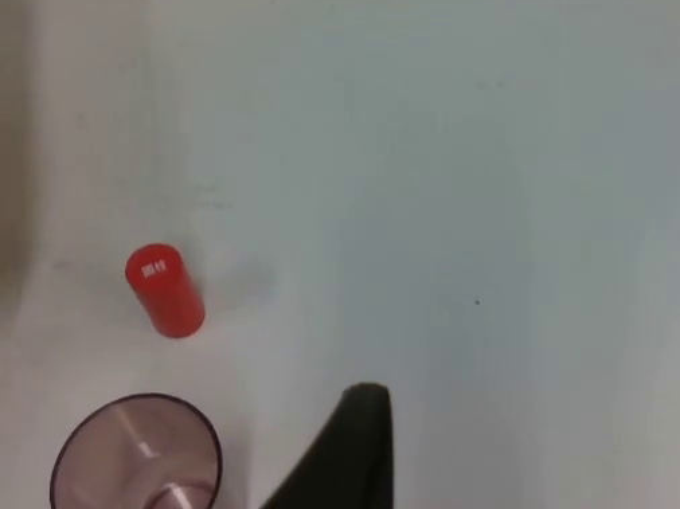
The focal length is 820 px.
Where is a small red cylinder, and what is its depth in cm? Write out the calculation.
Pixel: (156, 274)
Edges: (143, 304), (190, 276)
Apparent size = sqrt((190 - 143)^2 + (304 - 276)^2) = 55 px
Actual size: about 2.8 cm
Depth = focal length * actual size / apparent size = 820 * 2.8 / 55 = 41.7 cm
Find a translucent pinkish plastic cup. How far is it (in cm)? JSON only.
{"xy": [141, 459], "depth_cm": 39.9}
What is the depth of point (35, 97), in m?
0.57
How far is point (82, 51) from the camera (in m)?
0.59
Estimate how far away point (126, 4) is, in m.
0.62
